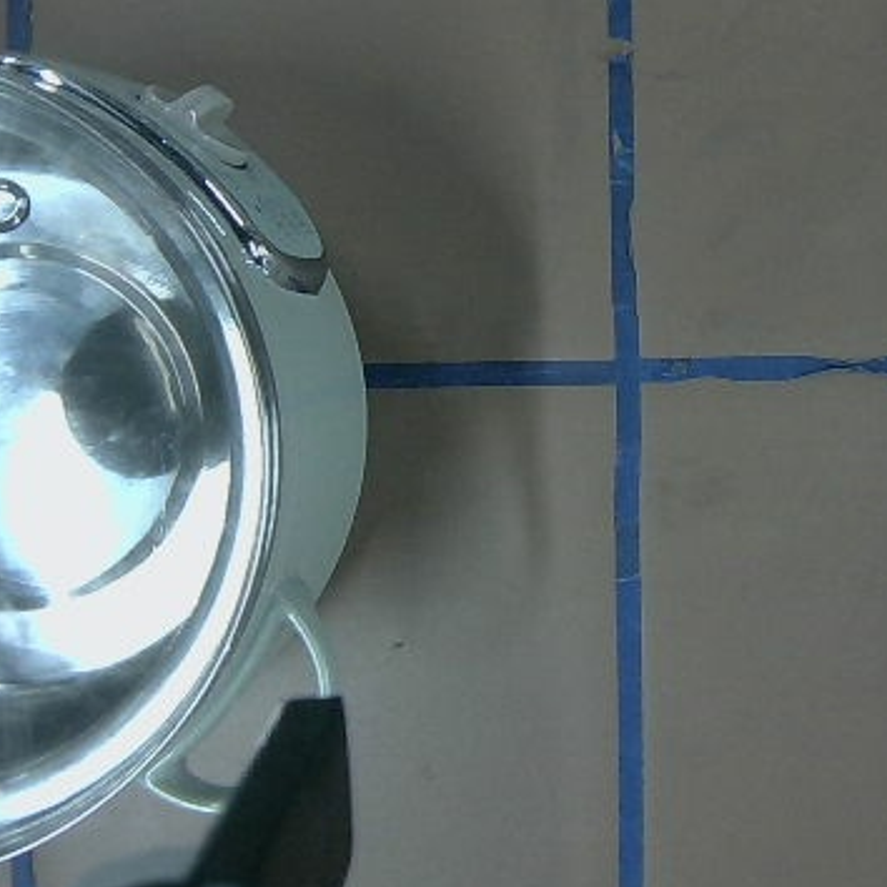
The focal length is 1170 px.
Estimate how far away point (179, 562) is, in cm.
38.4
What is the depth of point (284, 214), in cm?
38.8
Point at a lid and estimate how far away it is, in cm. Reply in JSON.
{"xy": [78, 524], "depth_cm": 40.4}
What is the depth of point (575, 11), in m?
0.471
